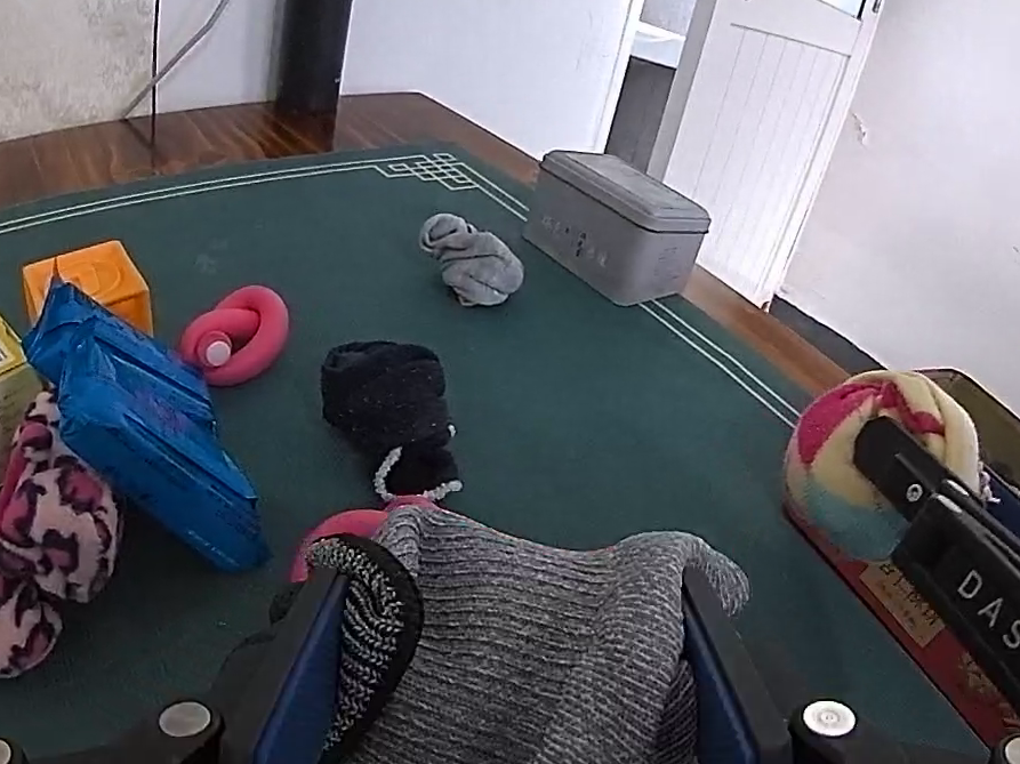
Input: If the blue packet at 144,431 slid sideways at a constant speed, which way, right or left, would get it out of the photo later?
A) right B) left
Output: A) right
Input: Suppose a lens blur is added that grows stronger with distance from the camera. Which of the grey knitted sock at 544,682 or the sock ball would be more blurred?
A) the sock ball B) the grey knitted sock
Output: A) the sock ball
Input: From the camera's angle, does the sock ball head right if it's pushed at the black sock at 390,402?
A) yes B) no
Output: B) no
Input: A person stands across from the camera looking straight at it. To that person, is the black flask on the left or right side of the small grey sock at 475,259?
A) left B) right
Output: B) right
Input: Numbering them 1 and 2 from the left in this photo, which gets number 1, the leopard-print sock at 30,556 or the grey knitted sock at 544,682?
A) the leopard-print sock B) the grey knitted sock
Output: A) the leopard-print sock
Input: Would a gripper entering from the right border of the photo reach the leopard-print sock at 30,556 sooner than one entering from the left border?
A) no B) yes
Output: A) no
